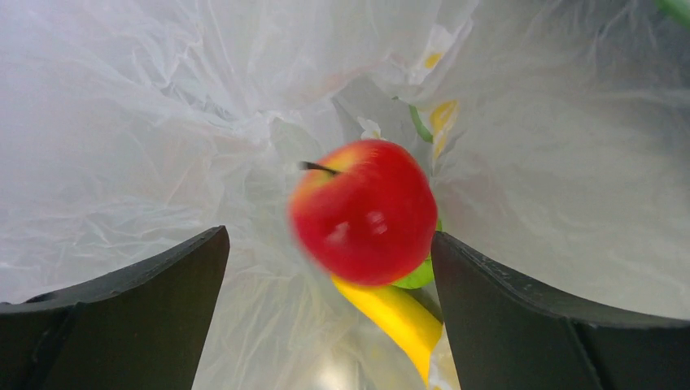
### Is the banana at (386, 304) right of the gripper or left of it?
right

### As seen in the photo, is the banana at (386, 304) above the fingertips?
no

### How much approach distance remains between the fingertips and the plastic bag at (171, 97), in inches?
11.6 inches

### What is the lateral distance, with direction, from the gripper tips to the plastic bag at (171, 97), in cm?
21.6 centimetres left

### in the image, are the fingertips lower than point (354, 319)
no

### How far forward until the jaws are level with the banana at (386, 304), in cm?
2.9 centimetres

